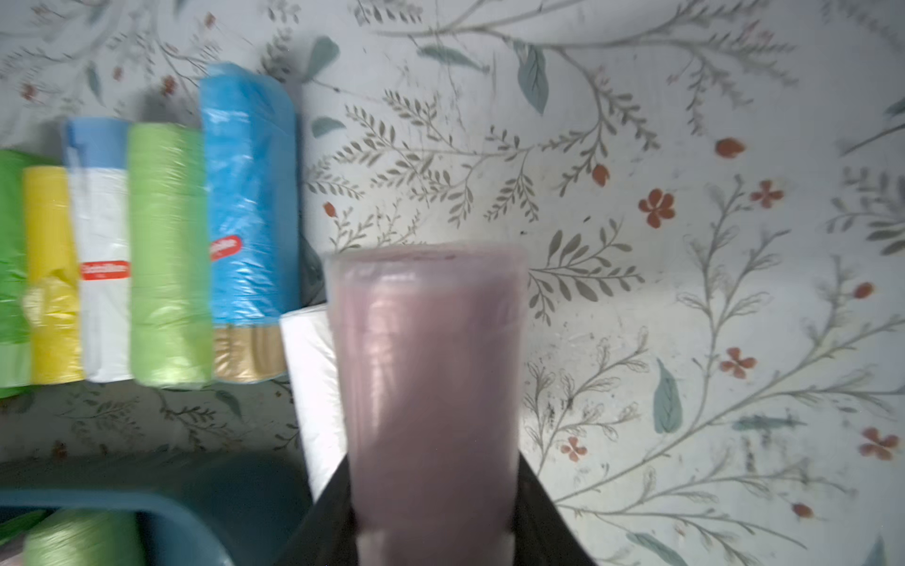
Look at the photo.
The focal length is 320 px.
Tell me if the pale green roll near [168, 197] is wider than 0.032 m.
yes
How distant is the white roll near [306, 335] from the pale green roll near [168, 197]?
around 10.4 cm
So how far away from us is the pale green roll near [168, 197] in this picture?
around 16.9 cm
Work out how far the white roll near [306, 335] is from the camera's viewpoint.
around 15.7 cm
